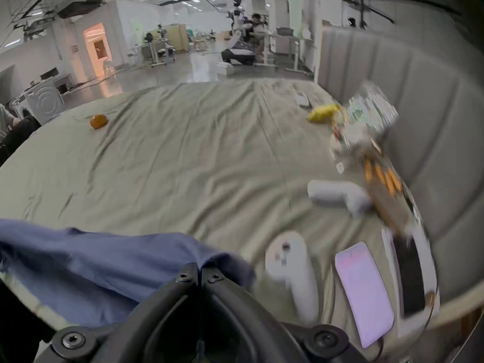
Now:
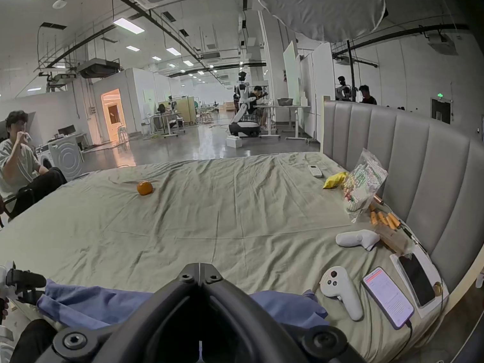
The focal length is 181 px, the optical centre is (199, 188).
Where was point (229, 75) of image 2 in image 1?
[228, 3]
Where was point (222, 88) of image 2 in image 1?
[220, 16]
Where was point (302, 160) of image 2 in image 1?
[288, 87]
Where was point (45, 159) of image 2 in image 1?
[24, 109]
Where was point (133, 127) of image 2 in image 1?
[120, 59]
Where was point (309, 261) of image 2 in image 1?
[259, 217]
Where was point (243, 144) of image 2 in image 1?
[235, 71]
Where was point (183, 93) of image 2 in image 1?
[175, 21]
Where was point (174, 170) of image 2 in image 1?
[136, 98]
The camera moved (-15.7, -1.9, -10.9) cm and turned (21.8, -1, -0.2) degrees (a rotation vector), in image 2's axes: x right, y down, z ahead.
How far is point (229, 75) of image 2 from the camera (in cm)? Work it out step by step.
In image 1: (228, 3)
Lens distortion: too large to triangulate
Depth by eye ≈ 615.0 cm
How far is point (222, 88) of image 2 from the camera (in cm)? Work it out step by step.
In image 1: (220, 16)
Lens distortion: too large to triangulate
Depth by eye ≈ 629.9 cm
